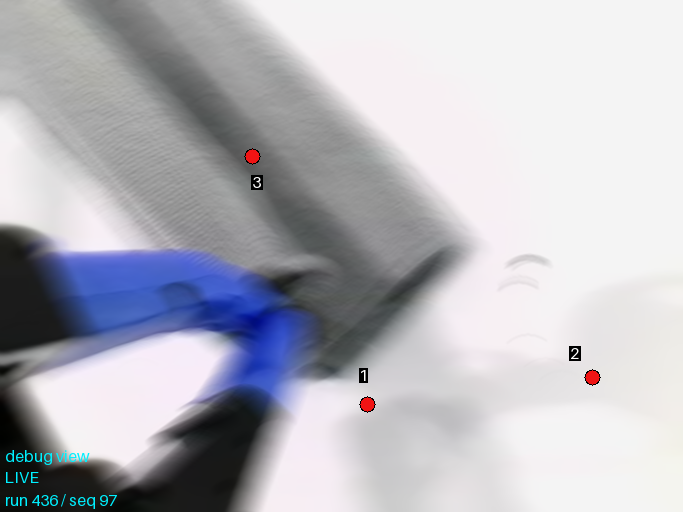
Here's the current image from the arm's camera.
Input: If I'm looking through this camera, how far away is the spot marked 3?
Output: Around 18.8 cm.
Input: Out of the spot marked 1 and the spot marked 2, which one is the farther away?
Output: The spot marked 1.
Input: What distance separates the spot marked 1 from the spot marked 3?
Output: Around 11.4 cm.
